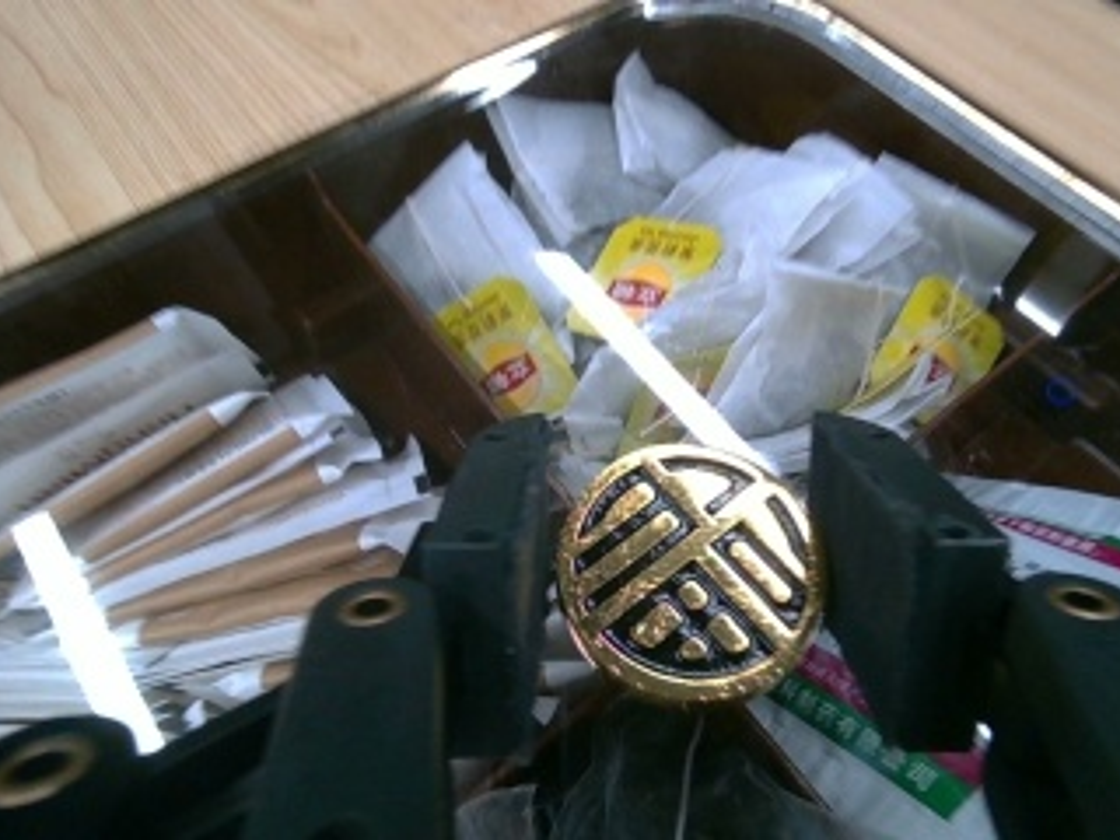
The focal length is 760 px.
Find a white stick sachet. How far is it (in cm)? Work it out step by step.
Pixel: (670, 138)
Edge pixels: (616, 93), (692, 169)
Size in pixels = sqrt((692 - 616)**2 + (169 - 93)**2) = 107 px
Actual size ~ 2.9 cm
Distance = focal length * actual size / size in pixels = 760 * 2.9 / 107 = 20.6 cm
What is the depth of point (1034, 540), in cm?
14.5
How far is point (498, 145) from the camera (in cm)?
18.1
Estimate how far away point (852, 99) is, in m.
0.188
